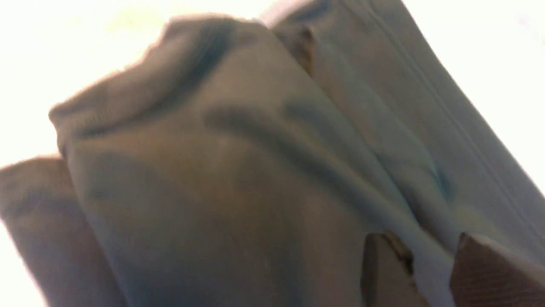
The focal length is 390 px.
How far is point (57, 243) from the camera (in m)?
0.211
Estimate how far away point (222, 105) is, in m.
0.224
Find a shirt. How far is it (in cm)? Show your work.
Position in the image: (238, 179)
Endpoints: (61, 153), (509, 153)
Span in the image = 509 - 61 = 448 px
Actual span ≈ 25.2 cm
Depth = focal length × actual span / span in the image = 390 × 25.2 / 448 = 21.9 cm
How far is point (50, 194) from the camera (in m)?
0.216
